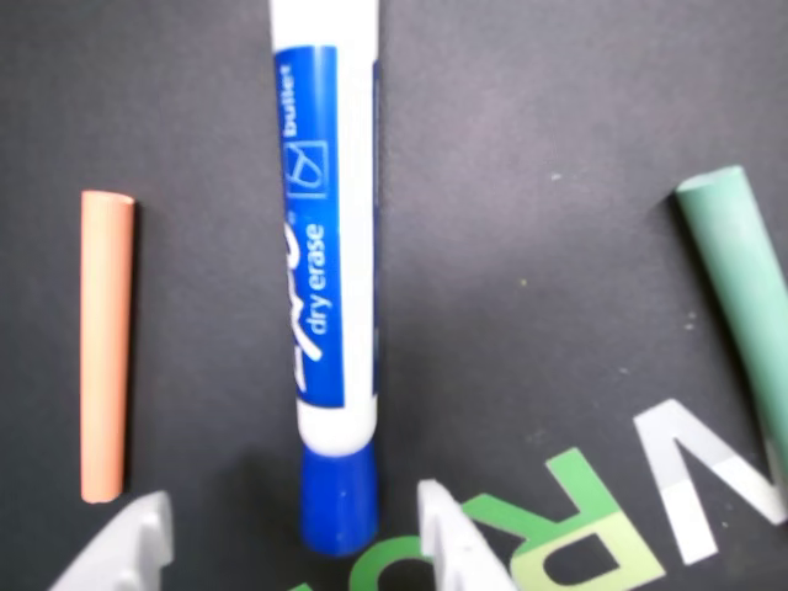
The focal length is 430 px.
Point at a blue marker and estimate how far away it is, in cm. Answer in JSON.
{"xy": [324, 37], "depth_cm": 6.7}
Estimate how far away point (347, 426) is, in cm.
8.6
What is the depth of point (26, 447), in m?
0.125
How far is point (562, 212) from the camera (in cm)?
8.3
